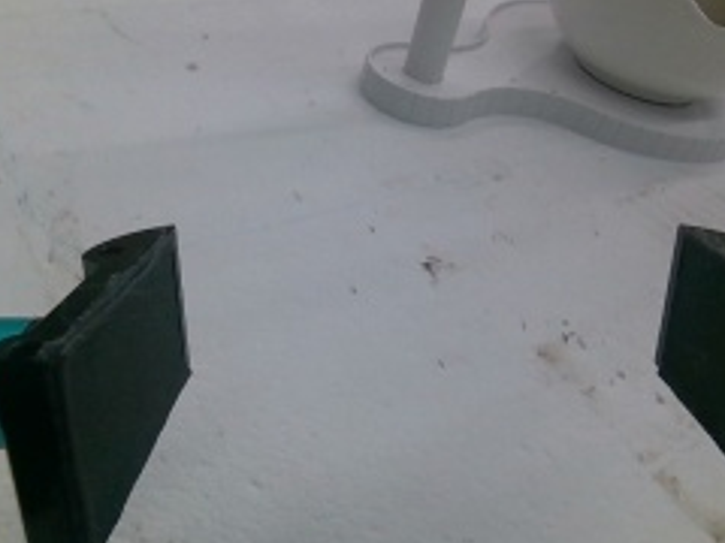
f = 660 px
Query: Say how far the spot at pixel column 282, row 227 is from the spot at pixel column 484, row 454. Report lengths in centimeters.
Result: Roughly 10.6cm
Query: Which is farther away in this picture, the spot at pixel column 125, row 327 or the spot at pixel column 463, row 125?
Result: The spot at pixel column 463, row 125
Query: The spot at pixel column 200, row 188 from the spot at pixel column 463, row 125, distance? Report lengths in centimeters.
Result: Roughly 14.0cm
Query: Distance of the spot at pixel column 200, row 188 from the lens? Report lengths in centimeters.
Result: Roughly 24.4cm
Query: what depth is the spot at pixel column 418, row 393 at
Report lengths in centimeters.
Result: Roughly 19.7cm
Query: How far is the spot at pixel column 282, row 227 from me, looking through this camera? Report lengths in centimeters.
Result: Roughly 23.7cm
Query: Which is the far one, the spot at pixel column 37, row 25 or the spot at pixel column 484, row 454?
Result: The spot at pixel column 37, row 25
